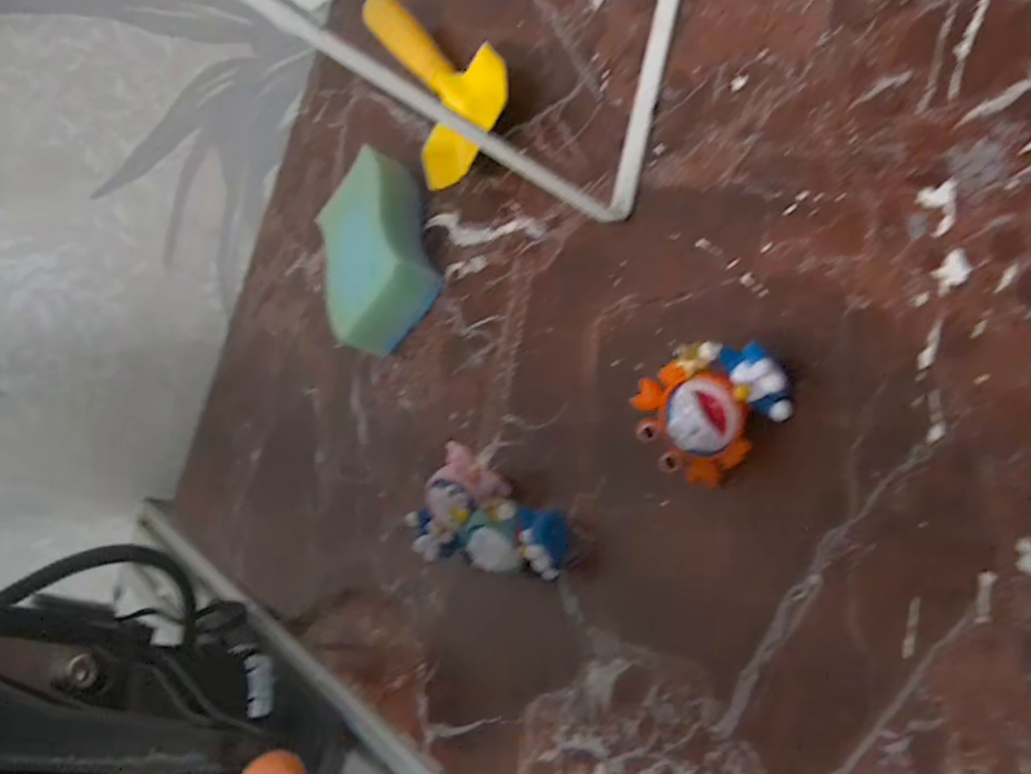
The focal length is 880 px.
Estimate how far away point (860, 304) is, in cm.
28.2
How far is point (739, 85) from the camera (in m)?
0.35
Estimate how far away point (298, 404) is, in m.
0.57
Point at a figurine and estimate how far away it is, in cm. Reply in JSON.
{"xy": [699, 405], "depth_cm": 28.8}
